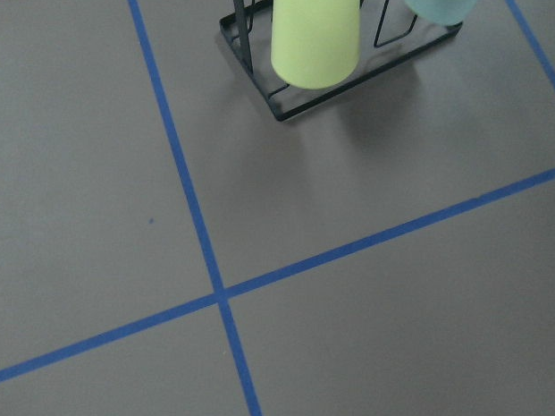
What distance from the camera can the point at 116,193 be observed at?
43.2cm

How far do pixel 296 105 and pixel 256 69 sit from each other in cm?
6.4

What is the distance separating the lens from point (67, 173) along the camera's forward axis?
43.7 centimetres

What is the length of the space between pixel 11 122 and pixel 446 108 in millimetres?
481

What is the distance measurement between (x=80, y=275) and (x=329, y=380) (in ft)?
0.860

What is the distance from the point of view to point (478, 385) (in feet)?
1.281

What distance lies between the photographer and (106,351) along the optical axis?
1.282 ft

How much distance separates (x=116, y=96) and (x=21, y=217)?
162mm

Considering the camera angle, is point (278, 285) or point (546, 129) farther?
point (546, 129)

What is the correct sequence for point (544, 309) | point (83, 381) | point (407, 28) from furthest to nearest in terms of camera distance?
1. point (407, 28)
2. point (544, 309)
3. point (83, 381)

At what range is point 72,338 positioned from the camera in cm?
39.3

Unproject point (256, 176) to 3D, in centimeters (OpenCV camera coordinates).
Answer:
(-2.3, -3.3, 44.0)

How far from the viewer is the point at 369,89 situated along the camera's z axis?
0.471 meters

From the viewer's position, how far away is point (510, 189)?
0.445 metres

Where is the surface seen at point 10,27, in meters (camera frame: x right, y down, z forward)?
(-0.313, -0.212, 0.483)

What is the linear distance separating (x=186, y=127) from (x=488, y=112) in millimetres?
338

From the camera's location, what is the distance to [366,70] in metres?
0.477

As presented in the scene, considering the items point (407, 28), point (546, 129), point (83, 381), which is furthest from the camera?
point (407, 28)

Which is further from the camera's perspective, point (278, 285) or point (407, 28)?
point (407, 28)

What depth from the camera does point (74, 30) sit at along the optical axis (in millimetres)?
483

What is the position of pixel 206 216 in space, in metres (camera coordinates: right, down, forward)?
(-0.073, 0.009, 0.428)

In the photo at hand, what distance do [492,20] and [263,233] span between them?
38.4 centimetres
